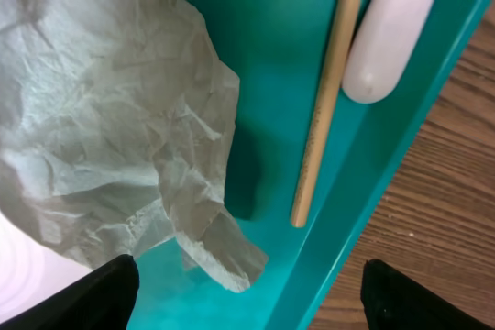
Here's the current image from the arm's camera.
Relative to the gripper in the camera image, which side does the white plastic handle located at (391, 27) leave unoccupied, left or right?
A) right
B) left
B
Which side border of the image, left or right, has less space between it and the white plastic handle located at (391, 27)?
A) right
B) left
A
